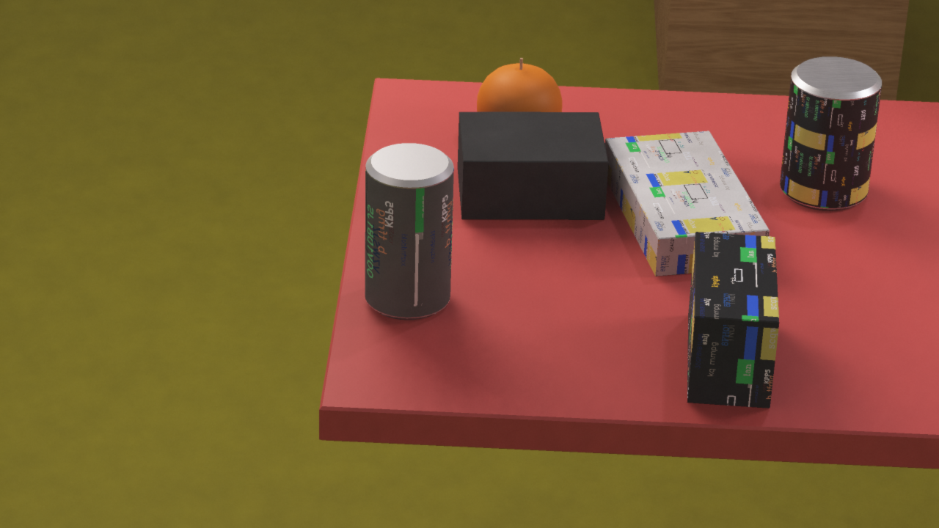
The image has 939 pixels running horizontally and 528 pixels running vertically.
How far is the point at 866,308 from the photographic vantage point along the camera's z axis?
1.891m

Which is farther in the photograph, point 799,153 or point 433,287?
point 799,153

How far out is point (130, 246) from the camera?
3.354m

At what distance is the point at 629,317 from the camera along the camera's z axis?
73.64 inches

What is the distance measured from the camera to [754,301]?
1753mm

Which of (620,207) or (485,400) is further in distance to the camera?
(620,207)

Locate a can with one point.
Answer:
[830, 133]

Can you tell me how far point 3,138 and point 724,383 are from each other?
2.065m

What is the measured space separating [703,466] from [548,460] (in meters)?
0.188

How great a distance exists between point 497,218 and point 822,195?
0.885 feet

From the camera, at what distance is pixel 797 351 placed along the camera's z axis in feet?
6.020

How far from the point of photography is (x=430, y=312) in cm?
185.6

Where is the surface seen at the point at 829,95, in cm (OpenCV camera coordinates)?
(29.0, -13.6, 196.5)

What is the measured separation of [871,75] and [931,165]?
0.141m

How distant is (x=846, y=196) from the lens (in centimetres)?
201.2

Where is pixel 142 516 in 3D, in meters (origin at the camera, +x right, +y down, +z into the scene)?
(-0.379, 0.293, 2.827)

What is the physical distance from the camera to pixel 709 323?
1.735m

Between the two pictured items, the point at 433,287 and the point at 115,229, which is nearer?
the point at 433,287
